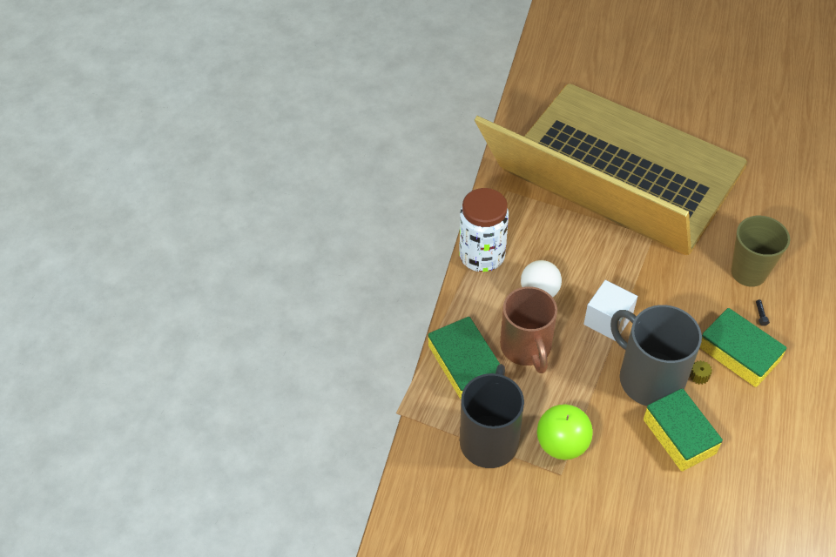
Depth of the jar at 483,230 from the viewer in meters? 1.48
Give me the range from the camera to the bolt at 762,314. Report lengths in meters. 1.50
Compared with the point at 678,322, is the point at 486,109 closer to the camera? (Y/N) N.
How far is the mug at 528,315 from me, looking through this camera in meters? 1.49
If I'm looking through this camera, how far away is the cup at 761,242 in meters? 1.54
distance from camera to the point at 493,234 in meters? 1.49
